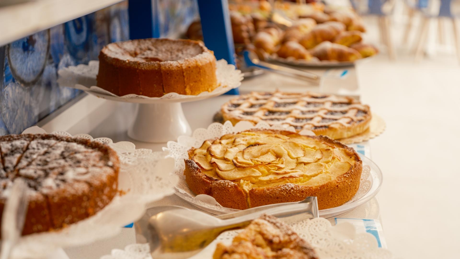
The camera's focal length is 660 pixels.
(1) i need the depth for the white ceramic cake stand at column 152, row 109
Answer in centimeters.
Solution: 116.1 centimeters
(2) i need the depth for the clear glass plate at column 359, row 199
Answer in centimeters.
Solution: 94.9 centimeters
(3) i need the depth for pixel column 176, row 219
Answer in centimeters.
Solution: 80.0 centimeters
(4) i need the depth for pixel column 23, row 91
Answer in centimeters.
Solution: 106.4 centimeters
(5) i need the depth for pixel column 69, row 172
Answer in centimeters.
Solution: 74.1 centimeters
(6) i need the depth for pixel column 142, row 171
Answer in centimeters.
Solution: 80.7 centimeters
